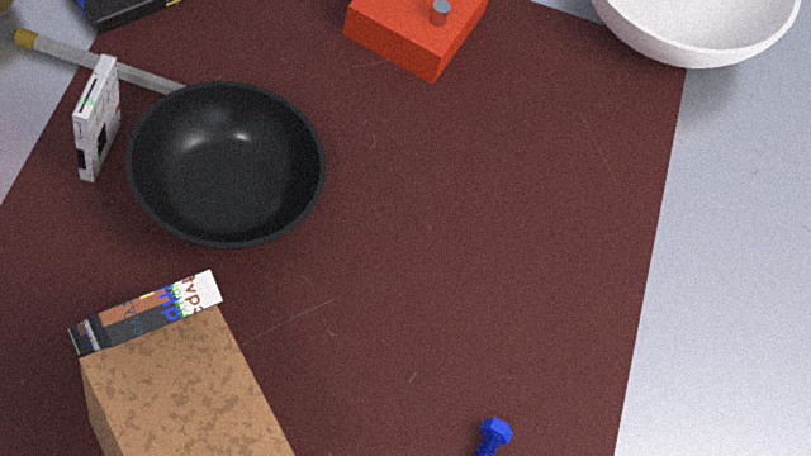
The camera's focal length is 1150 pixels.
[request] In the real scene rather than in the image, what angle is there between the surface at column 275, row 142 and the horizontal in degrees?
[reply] 47
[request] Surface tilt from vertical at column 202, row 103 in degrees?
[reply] 29
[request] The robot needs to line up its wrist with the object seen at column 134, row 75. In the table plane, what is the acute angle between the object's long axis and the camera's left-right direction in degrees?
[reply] 17
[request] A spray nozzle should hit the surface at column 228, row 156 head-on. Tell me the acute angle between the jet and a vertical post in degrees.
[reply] 0
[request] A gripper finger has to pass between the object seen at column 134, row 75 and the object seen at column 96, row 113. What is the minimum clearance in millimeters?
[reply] 23
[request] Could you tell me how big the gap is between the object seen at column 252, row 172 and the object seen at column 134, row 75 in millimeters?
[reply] 14
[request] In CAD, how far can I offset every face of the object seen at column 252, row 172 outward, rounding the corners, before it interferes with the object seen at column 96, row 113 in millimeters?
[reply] 14
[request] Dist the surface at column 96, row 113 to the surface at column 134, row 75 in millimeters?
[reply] 65
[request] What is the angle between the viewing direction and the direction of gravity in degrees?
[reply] 32
